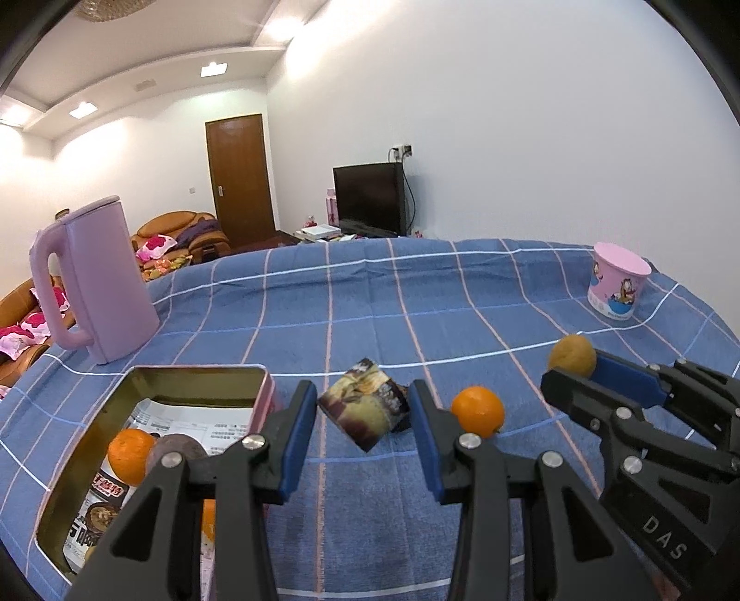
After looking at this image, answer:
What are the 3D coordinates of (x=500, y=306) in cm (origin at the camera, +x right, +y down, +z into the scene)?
(17.6, -1.3, 33.1)

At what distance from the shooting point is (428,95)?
114.5 centimetres

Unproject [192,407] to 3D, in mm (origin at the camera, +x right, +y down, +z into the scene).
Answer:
(-150, 81, 209)

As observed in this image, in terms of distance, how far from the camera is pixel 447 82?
100.4 cm

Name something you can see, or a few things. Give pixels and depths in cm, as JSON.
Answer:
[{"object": "loose orange", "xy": [477, 411], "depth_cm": 16.6}, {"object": "tin", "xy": [259, 398], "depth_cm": 16.1}, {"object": "dark round fruit", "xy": [179, 442], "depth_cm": 13.0}, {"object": "mottled brown-and-cream fruit", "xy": [572, 355], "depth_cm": 10.4}, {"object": "blue checked cloth", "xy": [370, 314], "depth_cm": 33.5}]

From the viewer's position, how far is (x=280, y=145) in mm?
3176

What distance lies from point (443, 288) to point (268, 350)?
0.229m

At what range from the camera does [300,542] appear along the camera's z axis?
11.7 cm

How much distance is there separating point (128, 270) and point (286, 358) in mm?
272

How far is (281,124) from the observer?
295.9 centimetres

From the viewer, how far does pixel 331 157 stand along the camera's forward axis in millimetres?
2224

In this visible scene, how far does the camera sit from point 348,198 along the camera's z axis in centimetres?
191.0

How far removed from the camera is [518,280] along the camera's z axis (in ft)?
1.170

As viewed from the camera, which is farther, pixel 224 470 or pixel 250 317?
pixel 250 317

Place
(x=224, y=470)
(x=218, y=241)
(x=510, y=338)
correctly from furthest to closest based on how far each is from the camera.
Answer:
(x=218, y=241) > (x=510, y=338) > (x=224, y=470)

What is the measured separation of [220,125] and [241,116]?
0.338m

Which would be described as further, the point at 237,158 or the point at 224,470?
the point at 237,158

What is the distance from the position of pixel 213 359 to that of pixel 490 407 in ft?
0.882
